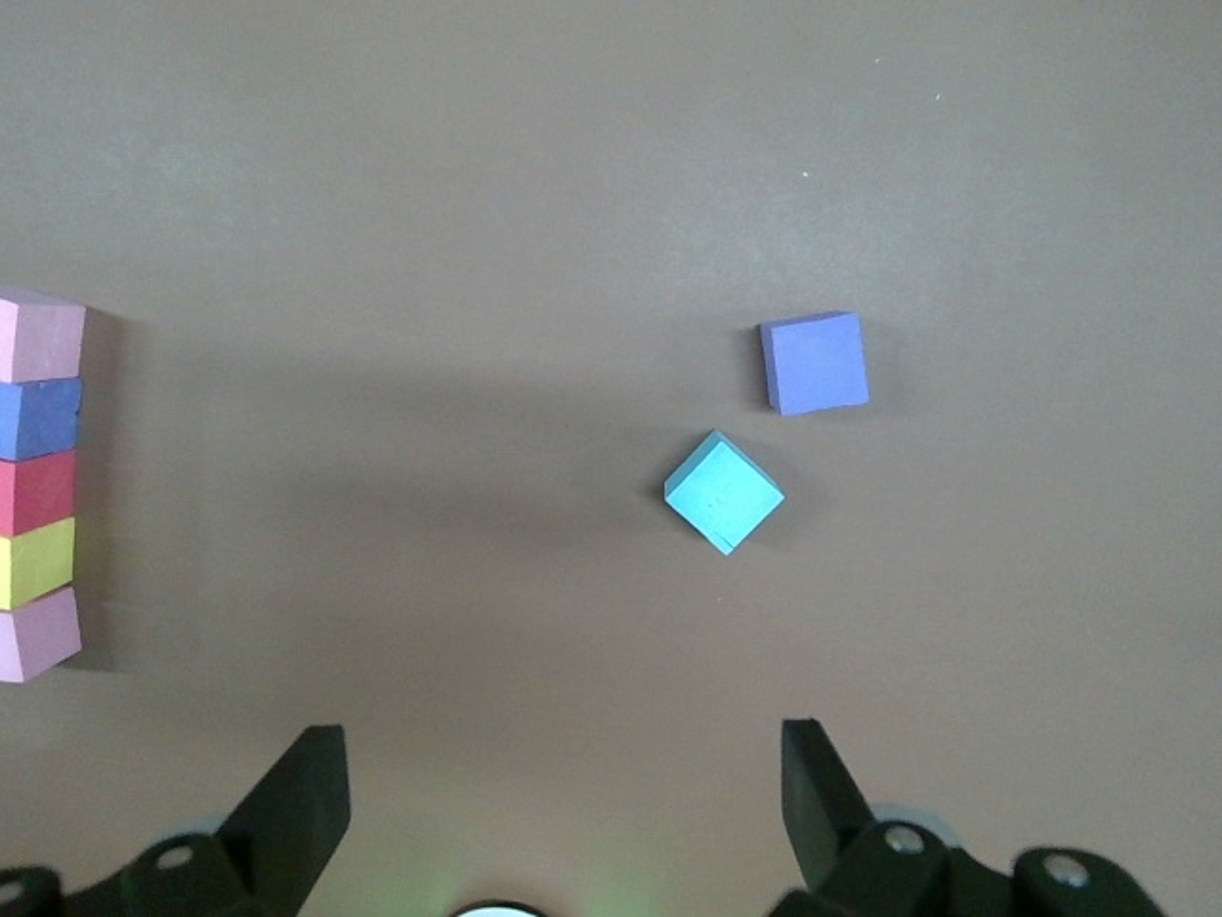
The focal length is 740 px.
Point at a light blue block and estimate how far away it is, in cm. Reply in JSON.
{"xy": [718, 488], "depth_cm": 51.9}
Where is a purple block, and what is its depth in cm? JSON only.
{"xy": [812, 352], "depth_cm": 49.5}
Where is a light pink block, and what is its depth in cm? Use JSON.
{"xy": [41, 631], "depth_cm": 59.7}
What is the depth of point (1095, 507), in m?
0.56
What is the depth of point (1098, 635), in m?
0.58
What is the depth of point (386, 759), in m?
0.64
